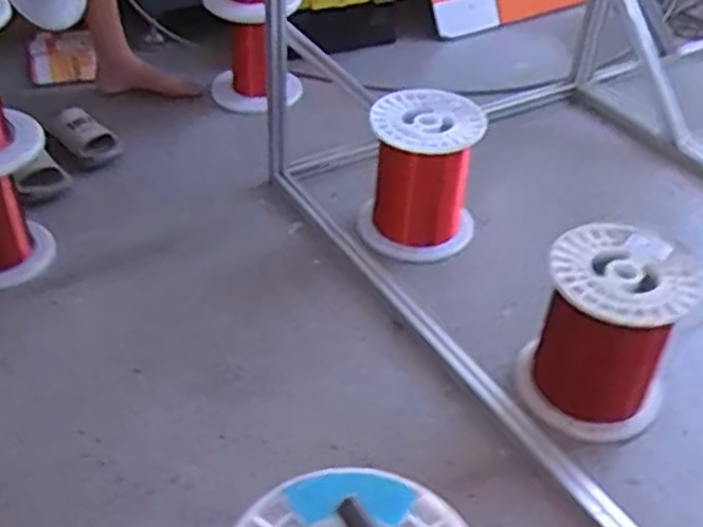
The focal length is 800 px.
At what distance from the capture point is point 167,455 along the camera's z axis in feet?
3.607

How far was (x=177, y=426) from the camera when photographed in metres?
1.140

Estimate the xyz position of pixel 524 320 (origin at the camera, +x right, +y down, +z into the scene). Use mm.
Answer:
(282, 92, 1322)

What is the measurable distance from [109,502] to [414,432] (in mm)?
414

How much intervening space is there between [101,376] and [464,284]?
61.6 centimetres

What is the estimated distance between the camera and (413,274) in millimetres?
1407

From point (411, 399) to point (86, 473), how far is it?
457 mm

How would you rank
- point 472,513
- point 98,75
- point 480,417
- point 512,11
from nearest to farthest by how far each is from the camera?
1. point 472,513
2. point 480,417
3. point 98,75
4. point 512,11

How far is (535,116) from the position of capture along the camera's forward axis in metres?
1.928

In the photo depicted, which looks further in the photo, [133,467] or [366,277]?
[366,277]

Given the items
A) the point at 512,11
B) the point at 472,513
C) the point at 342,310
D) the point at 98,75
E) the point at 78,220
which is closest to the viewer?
the point at 472,513

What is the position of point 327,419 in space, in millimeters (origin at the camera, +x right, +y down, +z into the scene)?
(-34, 222, 1142)

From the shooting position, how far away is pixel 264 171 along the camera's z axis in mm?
1567

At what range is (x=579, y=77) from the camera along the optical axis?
6.244ft

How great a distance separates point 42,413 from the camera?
1.151 metres

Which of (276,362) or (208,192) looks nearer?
(276,362)

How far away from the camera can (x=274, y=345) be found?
126.2 centimetres

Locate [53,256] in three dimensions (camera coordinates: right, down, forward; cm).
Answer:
(-51.1, -1.2, 136.3)

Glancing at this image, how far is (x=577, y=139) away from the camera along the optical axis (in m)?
1.908

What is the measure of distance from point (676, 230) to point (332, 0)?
0.930m

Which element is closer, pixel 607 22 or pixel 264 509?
pixel 264 509

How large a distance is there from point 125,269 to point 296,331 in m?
0.343

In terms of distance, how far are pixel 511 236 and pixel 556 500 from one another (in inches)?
21.83
